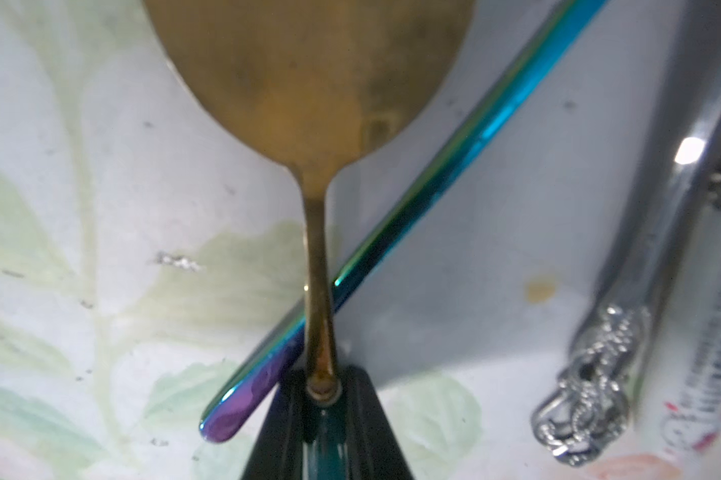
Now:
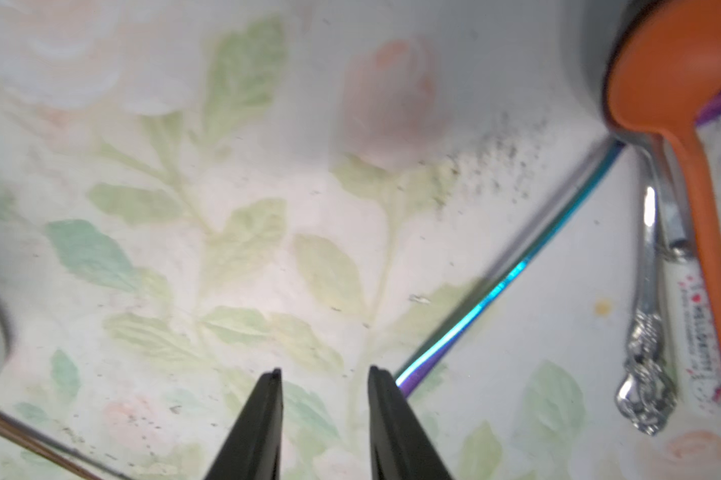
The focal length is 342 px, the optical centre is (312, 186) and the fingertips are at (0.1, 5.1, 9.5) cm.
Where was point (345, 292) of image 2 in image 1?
[16, 241]
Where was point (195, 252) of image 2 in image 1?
out of view
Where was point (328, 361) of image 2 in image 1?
[41, 357]
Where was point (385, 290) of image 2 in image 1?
[99, 240]
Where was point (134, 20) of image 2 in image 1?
out of view
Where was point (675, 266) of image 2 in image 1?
out of view
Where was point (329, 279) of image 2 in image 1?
out of view
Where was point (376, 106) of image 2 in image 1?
out of view
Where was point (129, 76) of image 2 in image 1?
out of view
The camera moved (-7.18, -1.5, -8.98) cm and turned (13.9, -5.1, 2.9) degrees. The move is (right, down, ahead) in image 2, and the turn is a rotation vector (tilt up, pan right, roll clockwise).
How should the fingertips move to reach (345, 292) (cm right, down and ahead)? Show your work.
Match in image 1: (16, 241)
Lens distortion: small
Without the rotation = (16, 241) rotated by (-13.9, 5.1, -2.9) degrees = (52, 339)
Parallax in x = 52 - 345 = -293 px
Pixels from centre = 52 - 312 = -260 px
Depth = (focal length * move right - pixels from centre * move ahead) / parallax = (342 * (-7.18) - (-260) * (-8.98)) / (-293) = (-2455.56 - 2334.8) / (-293) = -4790.36 / (-293) = 16.3 cm
Right of the camera ~ 1.6 cm
Down from the camera ~ 4.7 cm
Offset = (right, down, depth) - fingertips = (1.6, 4.7, 16.3) - (0.1, 5.1, 9.5) = (1.5, -0.4, 6.8) cm
Would closing now pinch that exact spot? no
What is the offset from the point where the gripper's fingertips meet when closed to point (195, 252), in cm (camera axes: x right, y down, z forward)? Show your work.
Match in image 1: out of view, so can't triangulate
Estimated depth ~ 16.5 cm
Right of the camera ~ -5.7 cm
Down from the camera ~ 3.0 cm
Offset = (right, down, depth) - fingertips = (-5.7, 3.0, 16.5) - (0.1, 5.1, 9.5) = (-5.8, -2.1, 7.0) cm
Would closing now pinch that exact spot? no
